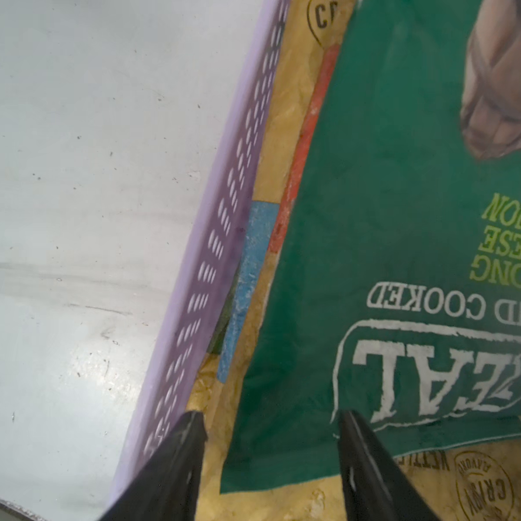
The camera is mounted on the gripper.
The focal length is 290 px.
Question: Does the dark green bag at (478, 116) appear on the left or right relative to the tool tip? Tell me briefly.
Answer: Easy: right.

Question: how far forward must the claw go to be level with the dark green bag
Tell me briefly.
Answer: About 0.061 m, forward only.

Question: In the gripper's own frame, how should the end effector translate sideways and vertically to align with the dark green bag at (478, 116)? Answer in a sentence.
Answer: It's 0.078 m to the right and 0.084 m up in the gripper's frame.

